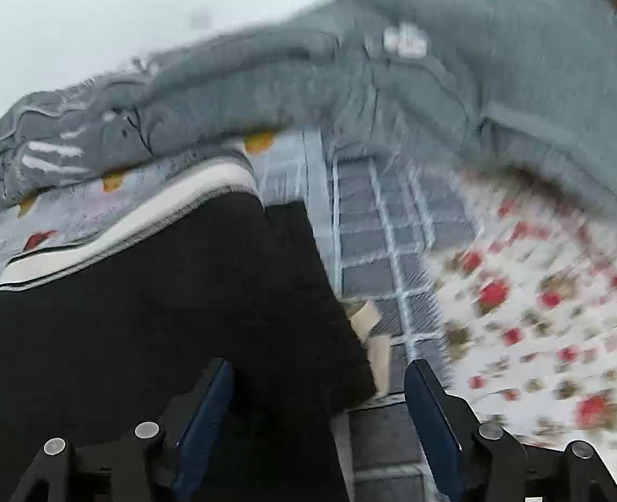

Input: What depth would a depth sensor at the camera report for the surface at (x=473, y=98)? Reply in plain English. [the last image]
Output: The estimated depth of the surface at (x=473, y=98) from the camera is 32.7 cm.
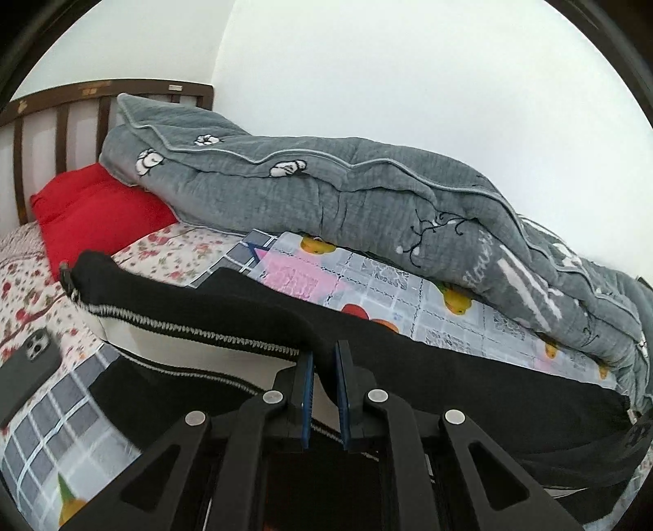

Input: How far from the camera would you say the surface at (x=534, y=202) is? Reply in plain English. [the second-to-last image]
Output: The camera depth at the surface at (x=534, y=202) is 29.6 cm.
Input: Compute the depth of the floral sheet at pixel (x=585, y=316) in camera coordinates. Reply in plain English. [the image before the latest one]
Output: The camera depth at the floral sheet at pixel (x=585, y=316) is 16.9 cm.
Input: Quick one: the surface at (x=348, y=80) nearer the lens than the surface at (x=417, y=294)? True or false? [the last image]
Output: false
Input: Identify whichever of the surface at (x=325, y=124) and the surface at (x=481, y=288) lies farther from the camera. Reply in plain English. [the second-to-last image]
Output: Of the surface at (x=325, y=124) and the surface at (x=481, y=288), the more remote from the camera is the surface at (x=325, y=124).
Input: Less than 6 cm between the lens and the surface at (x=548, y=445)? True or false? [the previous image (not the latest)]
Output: false
